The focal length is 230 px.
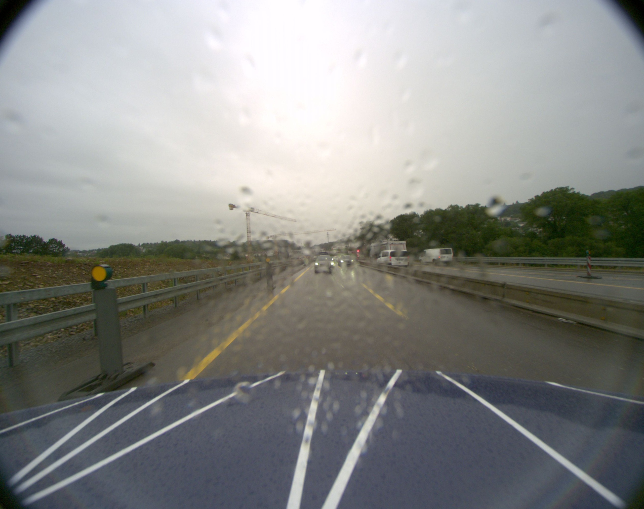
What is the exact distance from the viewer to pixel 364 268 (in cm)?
2619

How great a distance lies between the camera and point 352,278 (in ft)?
51.3

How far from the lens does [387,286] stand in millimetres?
11167

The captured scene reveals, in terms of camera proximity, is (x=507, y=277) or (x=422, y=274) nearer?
(x=422, y=274)

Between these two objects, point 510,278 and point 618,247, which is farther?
point 618,247

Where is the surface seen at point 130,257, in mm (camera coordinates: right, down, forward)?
(-12954, 46, 15196)

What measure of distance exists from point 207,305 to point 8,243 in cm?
9779

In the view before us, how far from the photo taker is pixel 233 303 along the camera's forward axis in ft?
26.9

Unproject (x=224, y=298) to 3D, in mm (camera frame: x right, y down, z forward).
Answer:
(-4230, 1747, 9653)

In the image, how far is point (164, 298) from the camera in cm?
646

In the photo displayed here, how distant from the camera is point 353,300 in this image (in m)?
8.22

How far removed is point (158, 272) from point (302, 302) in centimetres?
1322

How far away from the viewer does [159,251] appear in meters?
17.8

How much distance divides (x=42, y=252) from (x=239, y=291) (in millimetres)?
95166

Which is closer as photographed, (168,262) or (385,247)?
(168,262)

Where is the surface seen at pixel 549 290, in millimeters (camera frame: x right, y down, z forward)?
(9280, 1371, 9291)

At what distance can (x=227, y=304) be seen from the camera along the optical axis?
8080 mm

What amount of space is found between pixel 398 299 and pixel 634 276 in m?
18.2

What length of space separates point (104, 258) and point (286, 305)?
1434 centimetres

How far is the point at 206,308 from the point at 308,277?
8970 millimetres

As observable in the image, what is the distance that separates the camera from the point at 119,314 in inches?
196

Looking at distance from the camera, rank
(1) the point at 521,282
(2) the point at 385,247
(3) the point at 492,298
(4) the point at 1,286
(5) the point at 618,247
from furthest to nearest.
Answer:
(5) the point at 618,247, (2) the point at 385,247, (1) the point at 521,282, (4) the point at 1,286, (3) the point at 492,298

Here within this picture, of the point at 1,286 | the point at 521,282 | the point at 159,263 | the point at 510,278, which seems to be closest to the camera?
the point at 1,286
